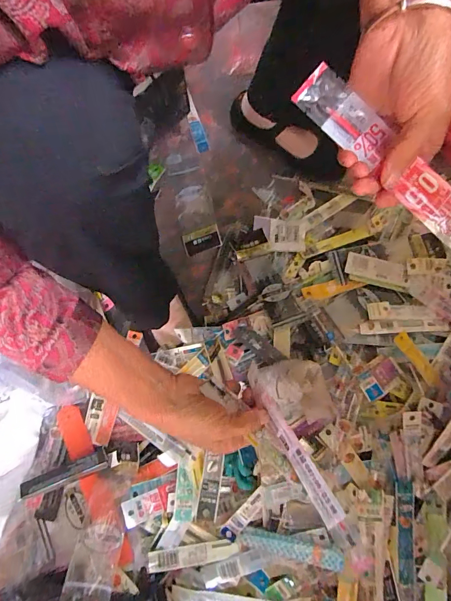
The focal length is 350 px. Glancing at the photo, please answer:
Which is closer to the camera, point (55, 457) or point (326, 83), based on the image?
point (326, 83)

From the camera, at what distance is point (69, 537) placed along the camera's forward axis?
1.565 feet

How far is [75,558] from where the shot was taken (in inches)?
17.51

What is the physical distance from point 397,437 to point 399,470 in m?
0.04

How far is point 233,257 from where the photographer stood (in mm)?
589

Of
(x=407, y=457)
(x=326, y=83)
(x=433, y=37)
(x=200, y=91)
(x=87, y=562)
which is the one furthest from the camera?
(x=200, y=91)

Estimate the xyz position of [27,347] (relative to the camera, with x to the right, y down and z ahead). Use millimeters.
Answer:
(-167, 39, 294)

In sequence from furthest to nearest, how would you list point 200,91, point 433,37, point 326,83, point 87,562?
point 200,91
point 87,562
point 326,83
point 433,37

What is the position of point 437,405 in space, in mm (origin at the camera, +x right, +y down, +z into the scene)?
(308, 152, 507)

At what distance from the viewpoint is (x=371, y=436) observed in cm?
50.2

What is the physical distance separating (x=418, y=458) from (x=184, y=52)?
561 millimetres

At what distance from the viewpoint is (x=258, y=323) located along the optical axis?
547 millimetres

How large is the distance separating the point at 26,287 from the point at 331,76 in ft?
0.97

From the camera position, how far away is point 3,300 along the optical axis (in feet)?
0.92

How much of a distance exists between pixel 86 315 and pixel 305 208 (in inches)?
17.50

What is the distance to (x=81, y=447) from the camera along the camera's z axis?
526 millimetres

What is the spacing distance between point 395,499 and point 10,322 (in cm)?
52.7

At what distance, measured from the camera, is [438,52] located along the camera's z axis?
0.693 ft

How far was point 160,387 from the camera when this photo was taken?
1.092 feet

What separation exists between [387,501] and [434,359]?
0.721 ft

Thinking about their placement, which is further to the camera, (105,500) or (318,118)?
(105,500)

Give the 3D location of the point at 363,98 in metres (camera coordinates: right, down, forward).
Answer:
(0.103, -0.151, 0.261)

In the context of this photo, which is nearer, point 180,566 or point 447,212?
point 447,212
